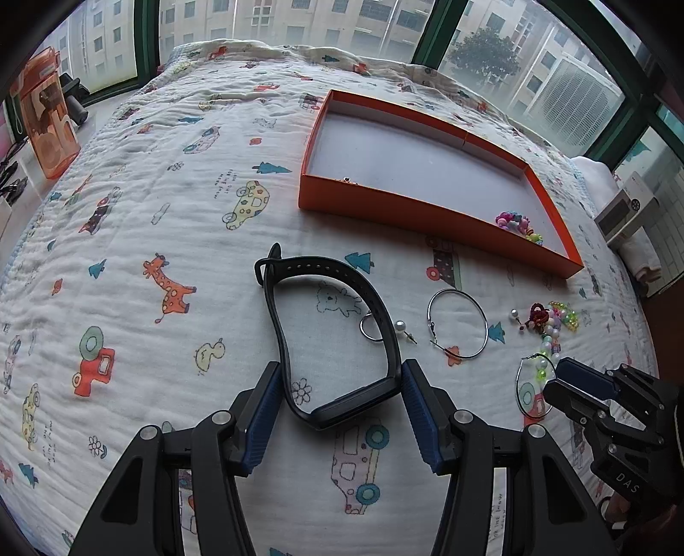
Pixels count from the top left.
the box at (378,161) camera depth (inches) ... 8.9
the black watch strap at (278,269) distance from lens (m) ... 0.145
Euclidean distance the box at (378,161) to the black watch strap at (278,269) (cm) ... 15.7
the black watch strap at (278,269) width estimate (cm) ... 6.0
